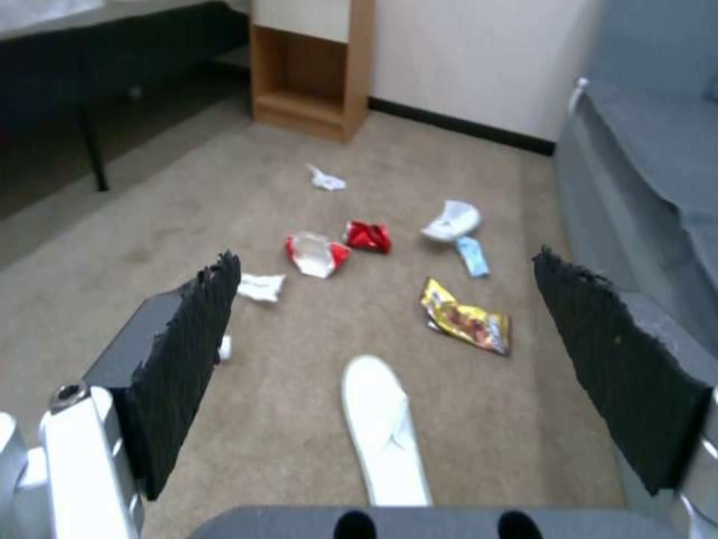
> Please verify whether the lens is less than 0.4 m from the point at 364,243. True or false?
false
> please estimate depth for the point at 519,244
[meters]
Close to 1.043 m.
> how far between the point at 414,186 and the point at 117,75
[meters]
Approximately 0.884 m.
> What's the z-distance of the point at 275,201 from the camera (meters)?
About 1.059 m from the camera.
> Depth comparison between the point at 117,75 and the point at 334,387: which is farther?
the point at 117,75
> Is the point at 209,406 less than 0.4 m out from the lens? True or false?
false
> How far would I have to move to get from the point at 275,201 to the point at 334,387 in a straight line (meters)?
0.553 m
> Tell me the distance between the camera and the point at 414,186. [meters]
Looks like 1.223 m.
